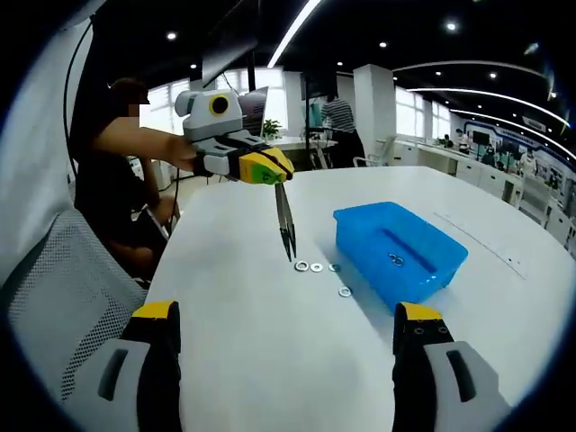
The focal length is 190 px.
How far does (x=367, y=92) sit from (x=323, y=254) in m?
4.293

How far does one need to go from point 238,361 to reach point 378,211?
0.285 metres

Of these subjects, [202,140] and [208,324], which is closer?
[208,324]

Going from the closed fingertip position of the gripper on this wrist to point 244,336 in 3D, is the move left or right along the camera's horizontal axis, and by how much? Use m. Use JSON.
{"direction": "left", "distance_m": 0.047}

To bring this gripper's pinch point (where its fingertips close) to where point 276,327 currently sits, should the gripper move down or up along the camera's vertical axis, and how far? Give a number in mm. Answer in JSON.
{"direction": "down", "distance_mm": 43}

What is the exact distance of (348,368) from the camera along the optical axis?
11.7 cm

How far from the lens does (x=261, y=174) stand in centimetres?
17.3

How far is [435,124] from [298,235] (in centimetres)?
688.9

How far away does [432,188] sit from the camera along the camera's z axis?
52.1 cm

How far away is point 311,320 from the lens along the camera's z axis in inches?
6.63

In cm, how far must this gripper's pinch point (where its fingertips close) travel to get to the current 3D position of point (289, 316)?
6.2

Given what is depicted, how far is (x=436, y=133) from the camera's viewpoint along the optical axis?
4.392 meters

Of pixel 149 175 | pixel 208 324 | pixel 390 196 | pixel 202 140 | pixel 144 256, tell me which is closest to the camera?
pixel 208 324

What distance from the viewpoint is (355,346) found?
137 millimetres

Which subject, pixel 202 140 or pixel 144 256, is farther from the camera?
pixel 144 256

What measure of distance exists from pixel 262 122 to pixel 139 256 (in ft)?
2.266

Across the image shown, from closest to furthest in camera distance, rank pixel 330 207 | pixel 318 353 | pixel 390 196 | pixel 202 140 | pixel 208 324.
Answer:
pixel 318 353, pixel 208 324, pixel 202 140, pixel 330 207, pixel 390 196

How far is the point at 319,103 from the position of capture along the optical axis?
157.9 cm

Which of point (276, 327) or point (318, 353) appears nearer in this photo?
point (318, 353)

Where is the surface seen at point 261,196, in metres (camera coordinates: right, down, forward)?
(-0.073, -0.060, 0.487)

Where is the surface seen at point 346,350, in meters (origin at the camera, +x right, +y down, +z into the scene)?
(0.051, 0.117, 0.134)

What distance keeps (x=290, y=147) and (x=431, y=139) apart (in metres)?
4.735

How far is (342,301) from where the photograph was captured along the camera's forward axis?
188 millimetres

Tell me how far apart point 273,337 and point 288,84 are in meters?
4.687

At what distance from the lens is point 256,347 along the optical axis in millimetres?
142

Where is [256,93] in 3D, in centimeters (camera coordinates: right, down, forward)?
(-14.8, -55.9, 69.5)

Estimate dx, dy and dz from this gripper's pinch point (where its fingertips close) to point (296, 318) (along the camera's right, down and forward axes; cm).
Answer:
(0.3, 3.7, 4.7)
